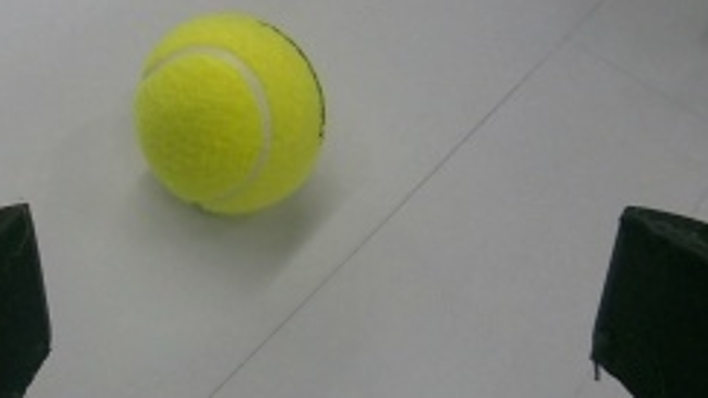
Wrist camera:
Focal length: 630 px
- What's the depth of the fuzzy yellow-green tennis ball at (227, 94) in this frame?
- 7.5 inches
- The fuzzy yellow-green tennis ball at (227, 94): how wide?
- 2.4 inches
